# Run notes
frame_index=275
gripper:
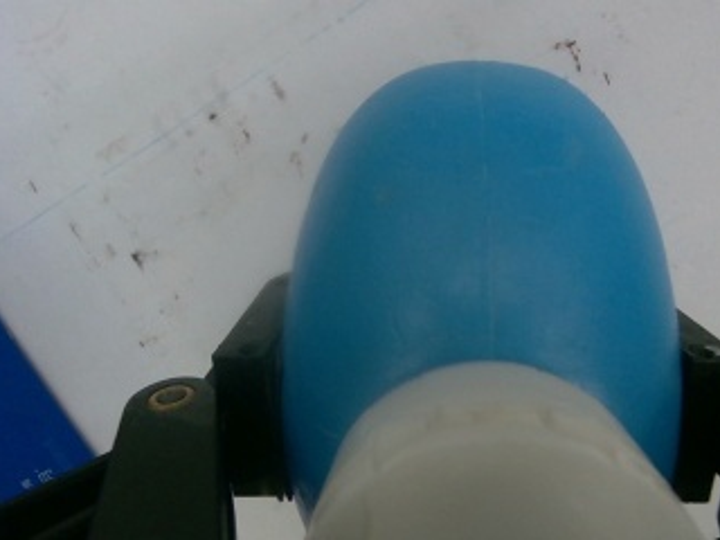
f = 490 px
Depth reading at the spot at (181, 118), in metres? It's 0.223 m away.
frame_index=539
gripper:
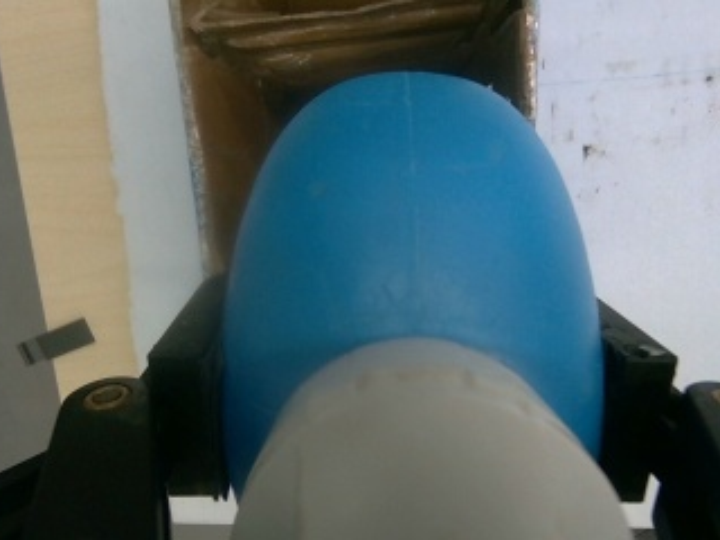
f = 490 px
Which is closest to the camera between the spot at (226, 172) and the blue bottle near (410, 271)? The blue bottle near (410, 271) is closest.
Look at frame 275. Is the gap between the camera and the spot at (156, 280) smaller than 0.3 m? yes
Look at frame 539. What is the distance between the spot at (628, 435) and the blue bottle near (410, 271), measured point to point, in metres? Around 0.045 m, point to point.
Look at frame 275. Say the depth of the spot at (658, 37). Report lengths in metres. Around 0.188 m.
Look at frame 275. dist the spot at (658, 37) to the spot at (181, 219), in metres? That's roughly 0.220 m.
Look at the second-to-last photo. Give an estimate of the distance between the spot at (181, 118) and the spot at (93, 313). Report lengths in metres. My estimate is 0.105 m.
